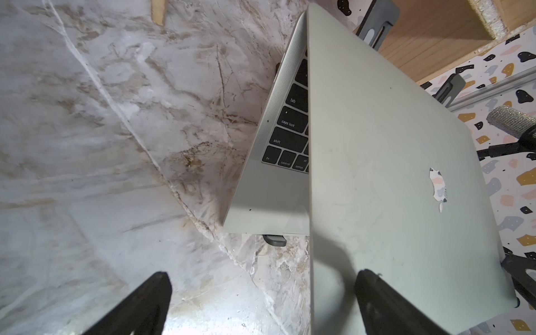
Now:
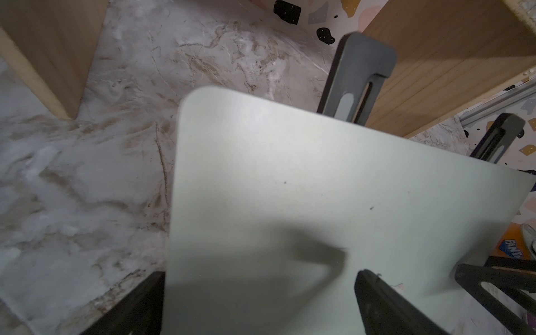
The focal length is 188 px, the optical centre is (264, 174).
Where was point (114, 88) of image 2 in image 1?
[188, 9]
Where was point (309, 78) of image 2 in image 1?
hidden
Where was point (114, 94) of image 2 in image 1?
[188, 14]
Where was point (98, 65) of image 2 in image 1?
out of view
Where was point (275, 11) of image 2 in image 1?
out of view
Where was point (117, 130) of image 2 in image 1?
[192, 43]
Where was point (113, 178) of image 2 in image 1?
[190, 77]
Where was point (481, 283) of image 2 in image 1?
moved
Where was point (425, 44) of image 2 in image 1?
[420, 24]
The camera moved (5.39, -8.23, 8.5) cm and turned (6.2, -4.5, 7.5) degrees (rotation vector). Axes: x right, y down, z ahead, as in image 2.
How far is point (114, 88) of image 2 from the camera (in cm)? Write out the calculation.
Same point in image 1: (188, 9)
Lens distortion: small, but non-square pixels can throw off triangulation
Depth ≈ 20.5 cm
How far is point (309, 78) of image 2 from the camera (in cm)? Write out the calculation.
Same point in image 1: hidden, so can't triangulate
Depth ≈ 34.2 cm
